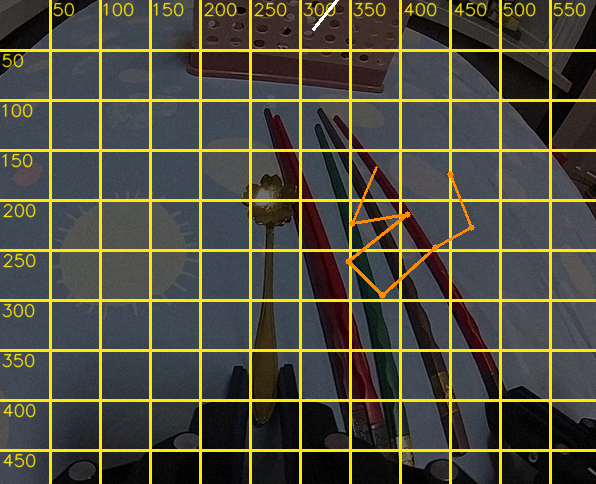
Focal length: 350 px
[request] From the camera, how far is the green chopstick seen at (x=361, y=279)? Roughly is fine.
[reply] I'd estimate 16 centimeters.
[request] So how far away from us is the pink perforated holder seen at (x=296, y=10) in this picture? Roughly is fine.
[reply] 23 centimeters or so.
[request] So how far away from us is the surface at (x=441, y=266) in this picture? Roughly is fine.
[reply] Maybe 18 centimeters.
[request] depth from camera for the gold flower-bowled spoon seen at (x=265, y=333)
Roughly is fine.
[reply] About 14 centimeters from the camera.
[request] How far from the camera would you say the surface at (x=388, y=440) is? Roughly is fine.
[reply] Somewhere near 12 centimeters.
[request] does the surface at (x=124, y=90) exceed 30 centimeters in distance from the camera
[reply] No
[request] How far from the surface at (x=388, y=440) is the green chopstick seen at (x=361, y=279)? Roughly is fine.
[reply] They're about 8 centimeters apart.
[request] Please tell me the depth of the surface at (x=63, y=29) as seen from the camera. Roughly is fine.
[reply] Estimated at 32 centimeters.
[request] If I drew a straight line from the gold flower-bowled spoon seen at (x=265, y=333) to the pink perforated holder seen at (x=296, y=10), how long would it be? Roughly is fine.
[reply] Roughly 24 centimeters in a straight line.
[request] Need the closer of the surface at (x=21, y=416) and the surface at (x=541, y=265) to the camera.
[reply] The surface at (x=21, y=416) is nearer the lens.
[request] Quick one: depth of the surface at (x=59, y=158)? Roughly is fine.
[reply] Approximately 17 centimeters.
